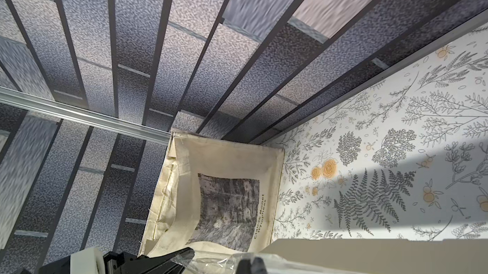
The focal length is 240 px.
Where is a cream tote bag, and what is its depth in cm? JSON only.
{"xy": [217, 195], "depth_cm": 52.7}
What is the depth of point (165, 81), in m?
0.587
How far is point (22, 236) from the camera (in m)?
0.638
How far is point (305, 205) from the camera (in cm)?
53.3
